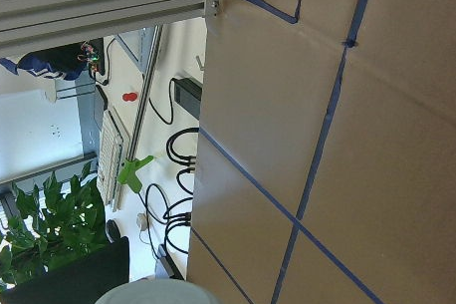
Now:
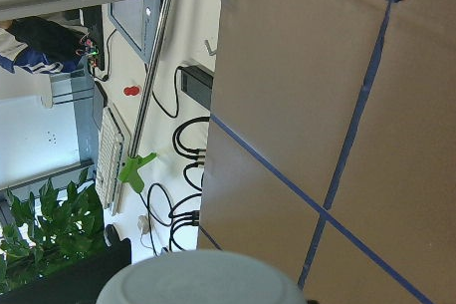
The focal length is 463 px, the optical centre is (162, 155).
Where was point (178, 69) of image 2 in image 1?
[172, 80]
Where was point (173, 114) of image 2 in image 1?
[168, 120]
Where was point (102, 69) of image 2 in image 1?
[102, 73]
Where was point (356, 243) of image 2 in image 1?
[324, 251]
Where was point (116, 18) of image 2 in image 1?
hidden
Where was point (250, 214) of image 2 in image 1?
[235, 220]
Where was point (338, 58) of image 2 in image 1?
[305, 89]
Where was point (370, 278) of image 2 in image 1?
[336, 282]
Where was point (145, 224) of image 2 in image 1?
[144, 222]
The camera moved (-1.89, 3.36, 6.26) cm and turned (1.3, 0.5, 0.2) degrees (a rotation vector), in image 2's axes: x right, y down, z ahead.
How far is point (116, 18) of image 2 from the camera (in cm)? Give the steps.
Match in image 1: hidden, so can't triangulate
Depth: about 102.8 cm
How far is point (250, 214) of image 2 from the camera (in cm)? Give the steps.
Match in image 1: (235, 220)
Lens distortion: small
Corrected for the turn = (235, 220) rotated by (-1.3, -0.5, -0.2) degrees = (231, 230)
Shift in x = 231 - 250 = -19 px
Pixels from centre = 231 - 162 = 69 px
Depth = (focal length * move right - pixels from centre * move ahead) / shift = (463 * (-1.89) - 69 * 6.26) / (-19) = (-875.07 - 431.94) / (-19) = -1307.01 / (-19) = 68.8 cm
